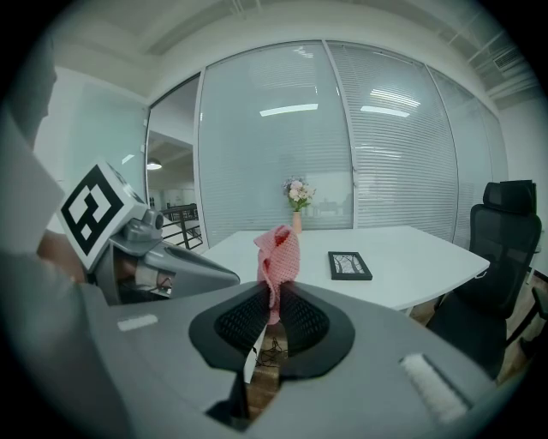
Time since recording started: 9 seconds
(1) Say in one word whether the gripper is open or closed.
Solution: Closed
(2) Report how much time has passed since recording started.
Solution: 9 seconds
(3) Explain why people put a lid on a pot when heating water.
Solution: A lid traps heat, so the water boils faster.
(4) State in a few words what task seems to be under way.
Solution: Picking up or moving a cloth
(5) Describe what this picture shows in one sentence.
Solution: A gripper holds a pink cloth in front of a white table with a vase of flowers and a black-framed item on it, in an office with glass partitions and a black chair.
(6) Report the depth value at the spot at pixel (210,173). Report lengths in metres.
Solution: 0.863 m
